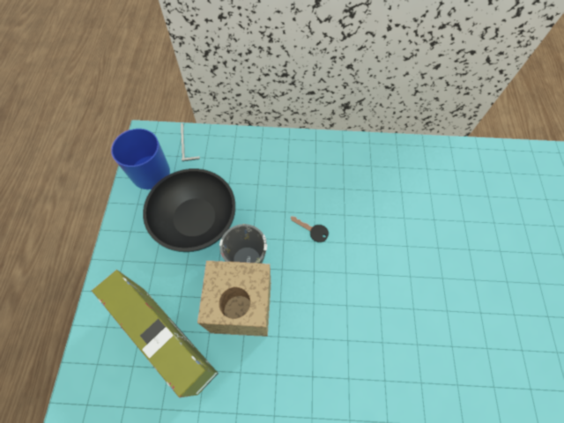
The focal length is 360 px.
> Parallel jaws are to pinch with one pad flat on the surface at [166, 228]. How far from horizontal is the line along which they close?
58°.
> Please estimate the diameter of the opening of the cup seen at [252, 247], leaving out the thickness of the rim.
4.4 centimetres.
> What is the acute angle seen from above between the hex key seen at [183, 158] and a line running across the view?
81°.
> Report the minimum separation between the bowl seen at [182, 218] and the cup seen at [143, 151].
1.1 centimetres.
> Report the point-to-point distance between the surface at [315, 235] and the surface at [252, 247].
7.7 centimetres.
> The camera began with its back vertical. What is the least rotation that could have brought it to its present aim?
64°.
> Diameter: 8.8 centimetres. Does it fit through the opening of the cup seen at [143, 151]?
No.
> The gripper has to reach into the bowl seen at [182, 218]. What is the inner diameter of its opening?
10.1 centimetres.
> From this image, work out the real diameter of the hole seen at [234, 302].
2.9 centimetres.
